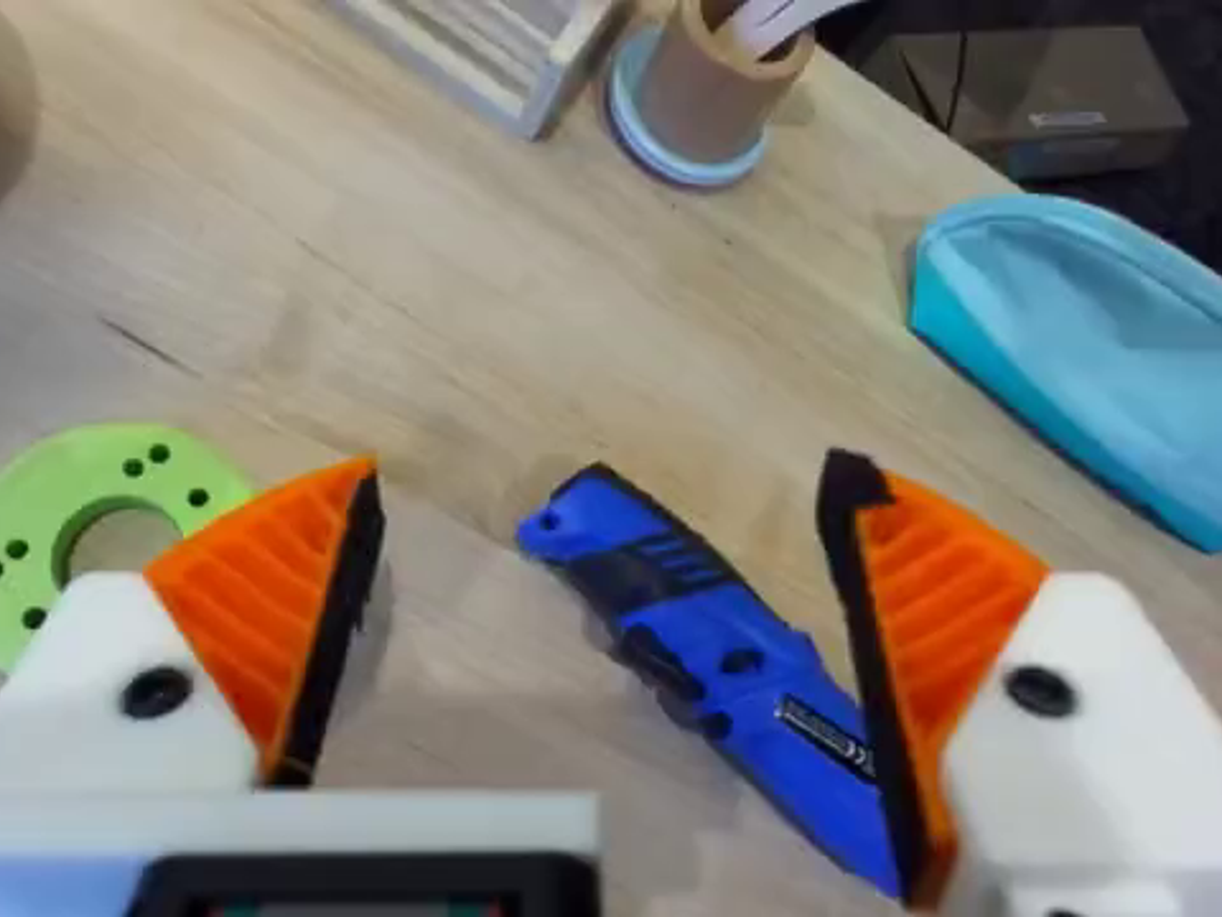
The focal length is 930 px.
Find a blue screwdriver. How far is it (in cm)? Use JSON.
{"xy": [711, 648], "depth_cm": 32.2}
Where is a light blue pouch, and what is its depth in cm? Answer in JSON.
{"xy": [1146, 357], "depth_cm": 40.8}
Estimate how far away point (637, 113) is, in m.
0.41
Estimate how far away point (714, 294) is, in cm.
41.3
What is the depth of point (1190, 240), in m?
1.92
